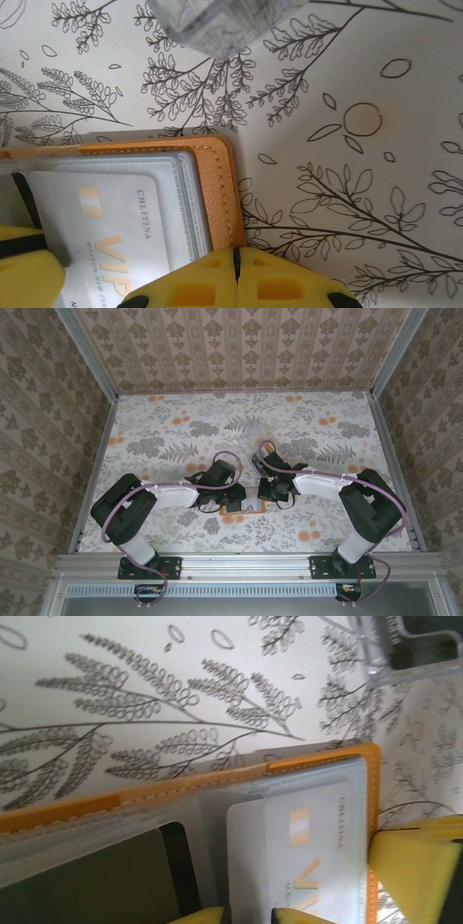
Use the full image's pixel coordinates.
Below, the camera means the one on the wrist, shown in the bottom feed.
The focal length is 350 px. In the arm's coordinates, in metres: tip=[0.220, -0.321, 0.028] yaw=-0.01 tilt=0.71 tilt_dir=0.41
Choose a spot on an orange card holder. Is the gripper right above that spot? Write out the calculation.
Orange card holder: at (135, 795)
Going straight down, the gripper lands at: (248, 921)
Offset right in the picture ~ -0.023 m
Offset up in the picture ~ 0.037 m
Picture right, in the arm's axes = (cos(yaw), sin(yaw)) = (cos(-0.01), sin(-0.01)) = (1.000, -0.010)
Picture up, in the arm's axes = (-sin(yaw), cos(yaw)) = (0.010, 1.000)
Move = offset right * picture right + offset up * picture up = -0.023 * (1.000, -0.010) + 0.037 * (0.010, 1.000) = (-0.023, 0.037) m
Goal = tip + move = (0.220, -0.321) + (-0.023, 0.037) = (0.197, -0.284) m
Length of the move = sqrt((-0.023)**2 + 0.037**2) = 0.044 m
Lined up (within 0.02 m)? 0.044 >= 0.02, so no
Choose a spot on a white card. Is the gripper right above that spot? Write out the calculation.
White card: at (312, 850)
Going straight down, the gripper lands at: (248, 921)
Offset right in the picture ~ 0.028 m
Offset up in the picture ~ 0.014 m
Picture right, in the arm's axes = (cos(yaw), sin(yaw)) = (cos(-0.01), sin(-0.01)) = (1.000, -0.010)
Picture up, in the arm's axes = (-sin(yaw), cos(yaw)) = (0.010, 1.000)
Move = offset right * picture right + offset up * picture up = 0.028 * (1.000, -0.010) + 0.014 * (0.010, 1.000) = (0.028, 0.014) m
Goal = tip + move = (0.220, -0.321) + (0.028, 0.014) = (0.248, -0.307) m
Length of the move = sqrt(0.028**2 + 0.014**2) = 0.031 m
Lined up (within 0.02 m)? 0.031 >= 0.02, so no
